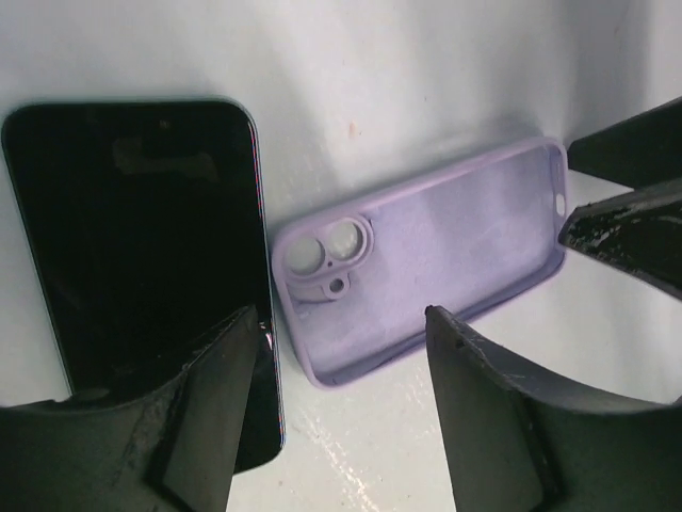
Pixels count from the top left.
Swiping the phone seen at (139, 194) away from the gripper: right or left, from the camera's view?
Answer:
Left
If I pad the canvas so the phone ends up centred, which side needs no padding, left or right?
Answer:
Right
